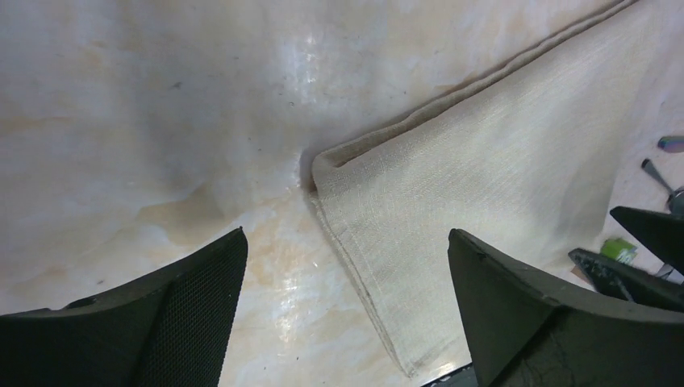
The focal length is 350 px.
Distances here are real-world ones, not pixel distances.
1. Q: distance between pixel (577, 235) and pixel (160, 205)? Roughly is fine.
40 centimeters
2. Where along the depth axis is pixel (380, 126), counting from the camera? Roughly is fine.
18 centimeters
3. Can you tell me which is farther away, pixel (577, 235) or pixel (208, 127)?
Pixel (577, 235)
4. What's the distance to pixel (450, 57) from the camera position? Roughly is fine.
18 centimeters
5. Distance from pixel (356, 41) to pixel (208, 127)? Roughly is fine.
7 centimeters
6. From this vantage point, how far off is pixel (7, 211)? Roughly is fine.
12 centimeters
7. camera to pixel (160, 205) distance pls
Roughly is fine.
14 centimeters
